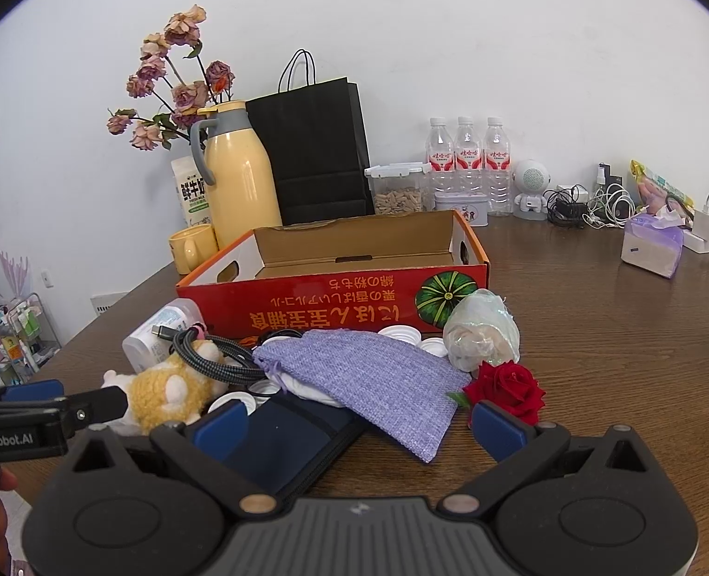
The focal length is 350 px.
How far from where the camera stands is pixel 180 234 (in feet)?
2.180

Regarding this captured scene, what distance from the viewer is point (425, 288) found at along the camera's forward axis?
0.312 meters

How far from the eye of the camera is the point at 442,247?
1.722 feet

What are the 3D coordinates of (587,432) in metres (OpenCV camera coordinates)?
(0.167, 0.099, 0.189)

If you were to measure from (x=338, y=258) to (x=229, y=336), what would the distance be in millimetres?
243

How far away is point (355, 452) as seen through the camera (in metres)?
0.217

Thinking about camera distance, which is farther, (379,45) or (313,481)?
(379,45)

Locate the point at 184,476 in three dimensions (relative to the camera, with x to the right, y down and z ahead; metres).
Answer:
(-0.039, 0.041, 0.062)

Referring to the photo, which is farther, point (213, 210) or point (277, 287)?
point (213, 210)

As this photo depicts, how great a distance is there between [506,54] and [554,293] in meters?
0.601

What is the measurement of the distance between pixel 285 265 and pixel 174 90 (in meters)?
0.464

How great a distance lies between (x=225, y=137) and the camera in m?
0.579

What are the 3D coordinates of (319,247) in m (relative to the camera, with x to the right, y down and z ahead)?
(-0.056, -0.066, 0.555)

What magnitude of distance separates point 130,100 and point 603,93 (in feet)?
4.306

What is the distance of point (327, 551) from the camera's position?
4.1 centimetres

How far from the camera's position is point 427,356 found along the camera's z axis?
0.872ft

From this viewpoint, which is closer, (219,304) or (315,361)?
(315,361)

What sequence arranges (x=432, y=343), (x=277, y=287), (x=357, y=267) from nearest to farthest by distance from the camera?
(x=432, y=343) < (x=277, y=287) < (x=357, y=267)

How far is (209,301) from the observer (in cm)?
35.1

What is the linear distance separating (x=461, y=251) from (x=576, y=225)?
1.291 ft

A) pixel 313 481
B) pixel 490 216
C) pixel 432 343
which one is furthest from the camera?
pixel 490 216

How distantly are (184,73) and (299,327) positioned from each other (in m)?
0.872

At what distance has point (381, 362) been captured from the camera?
0.242 meters
